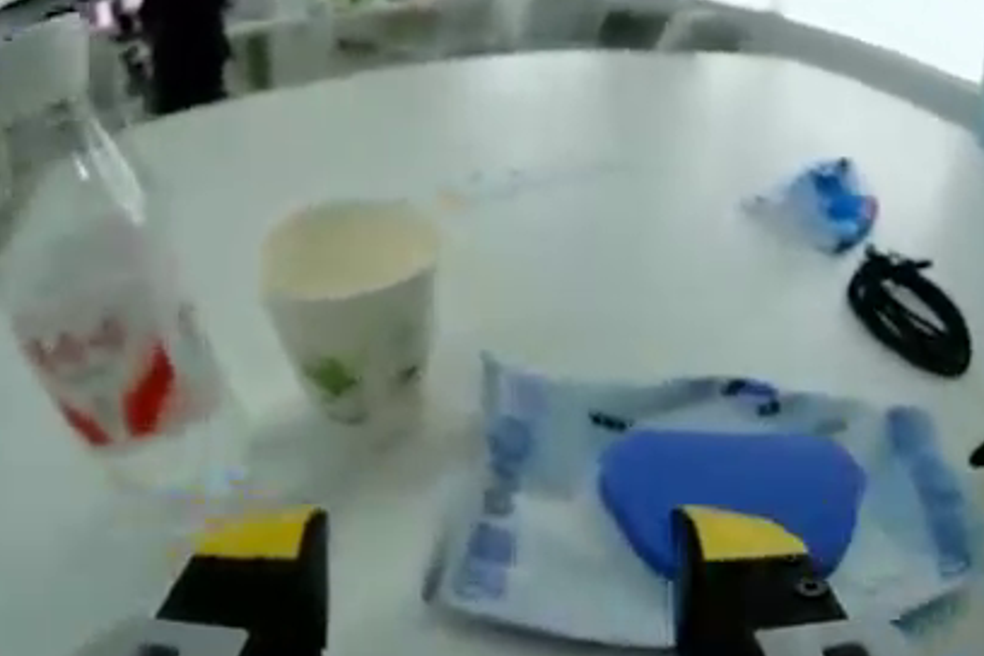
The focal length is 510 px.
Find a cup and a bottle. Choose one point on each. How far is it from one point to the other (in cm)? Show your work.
Cup: pixel (348, 264), depth: about 17.4 cm
Bottle: pixel (80, 261), depth: about 9.3 cm
Gap in the image plane: about 4.9 cm
Depth gap = 17.4 - 9.3 = 8.1 cm
Distance = sqrt(gap in the image plane^2 + depth gap^2) = sqrt(4.9^2 + 8.1^2) = 9.5 cm
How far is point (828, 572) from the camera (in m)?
0.132
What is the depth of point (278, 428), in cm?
20.1
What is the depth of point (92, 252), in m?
0.095
